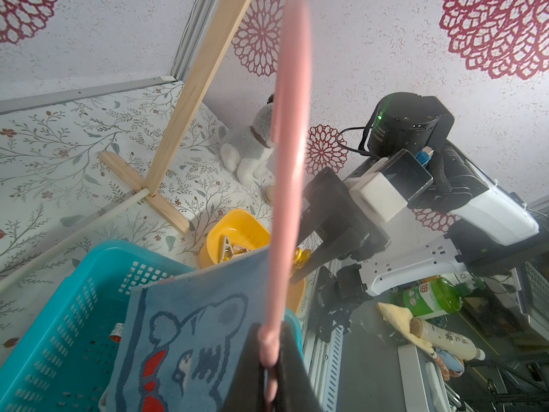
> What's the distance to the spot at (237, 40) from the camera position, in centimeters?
Approximately 69.1 centimeters.
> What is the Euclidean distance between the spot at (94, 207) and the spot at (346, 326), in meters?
Approximately 0.636 meters.
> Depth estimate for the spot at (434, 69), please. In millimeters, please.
Approximately 579 millimeters.
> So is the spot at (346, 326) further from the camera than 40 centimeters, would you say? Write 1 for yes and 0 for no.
1
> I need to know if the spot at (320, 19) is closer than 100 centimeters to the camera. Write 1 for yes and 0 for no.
1
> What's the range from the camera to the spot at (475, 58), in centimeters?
Approximately 54.7 centimeters.
